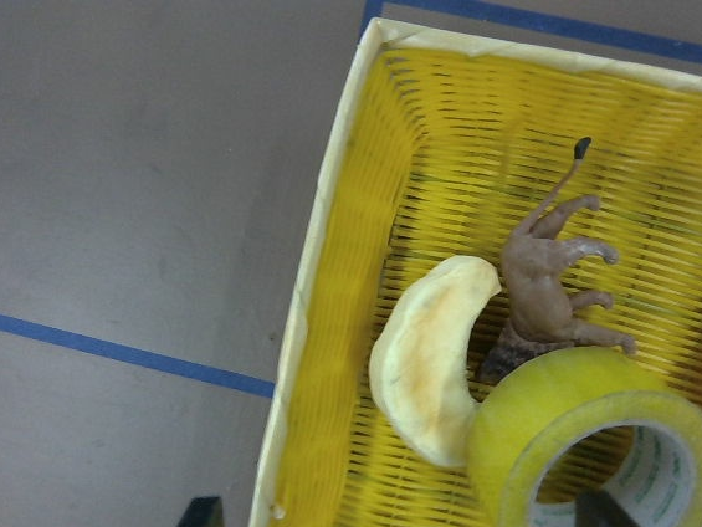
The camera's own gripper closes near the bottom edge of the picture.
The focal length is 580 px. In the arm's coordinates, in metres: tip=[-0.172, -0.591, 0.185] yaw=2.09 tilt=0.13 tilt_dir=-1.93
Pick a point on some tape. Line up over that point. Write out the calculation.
Tape: pixel (572, 394)
Where the gripper would land: (401, 416)
Gap right in the picture ≈ 0.075 m
Gap up in the picture ≈ 0.015 m
Picture right, in the arm's axes = (cos(yaw), sin(yaw)) = (cos(2.09), sin(2.09)) = (-0.496, 0.868)
Picture up, in the arm's axes = (-sin(yaw), cos(yaw)) = (-0.868, -0.496)
Move = gap right * picture right + gap up * picture up = 0.075 * (-0.496, 0.868) + 0.015 * (-0.868, -0.496) = (-0.050, 0.058) m
New position = tip + move = (-0.172, -0.591) + (-0.050, 0.058) = (-0.222, -0.533) m
Distance to move = sqrt((-0.050)^2 + 0.058^2) = 0.077 m
Lined up to begin with (within 0.02 m)? 0.077 >= 0.02, so no
